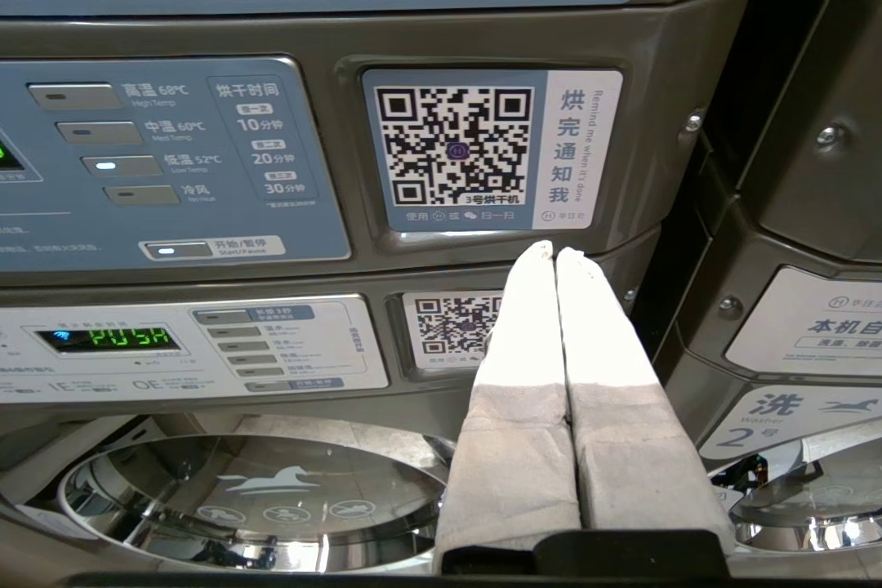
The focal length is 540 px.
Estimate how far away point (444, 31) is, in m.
0.185
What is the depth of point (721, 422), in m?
0.448
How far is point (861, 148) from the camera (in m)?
0.244
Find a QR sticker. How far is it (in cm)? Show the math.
Location: (456, 127)
Opposite edges: (384, 146), (529, 145)
Apparent size = √((529 - 384)² + (146 - 145)²) = 145 px
True size ≈ 6.0 cm
Distance = focal length · true size / apparent size = 540 · 6.0 / 145 = 22.3 cm
